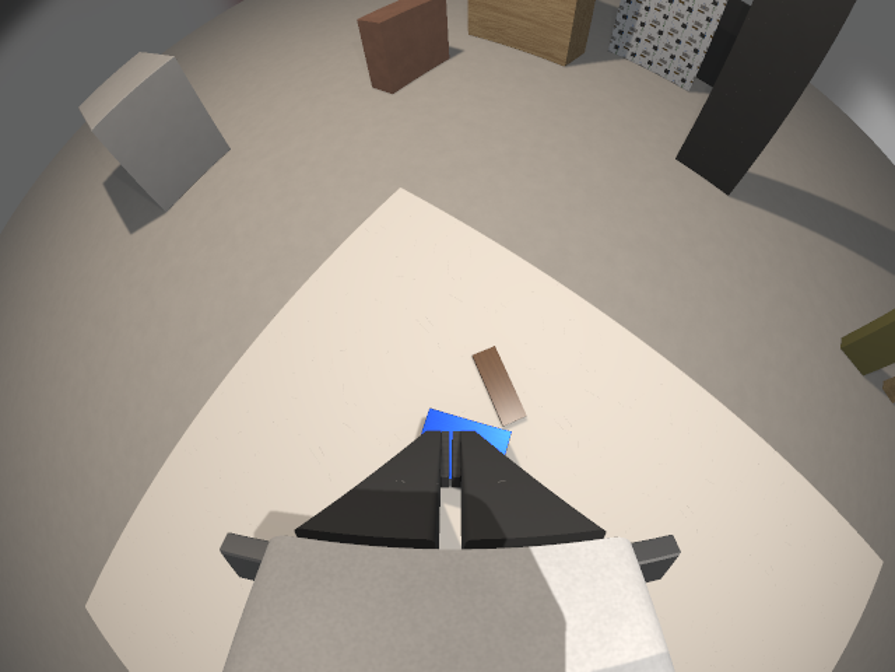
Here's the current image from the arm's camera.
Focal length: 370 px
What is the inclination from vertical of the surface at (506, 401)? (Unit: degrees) 90
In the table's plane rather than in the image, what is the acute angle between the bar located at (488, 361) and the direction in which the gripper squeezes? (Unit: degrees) 68
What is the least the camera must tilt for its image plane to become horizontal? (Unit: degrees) 20
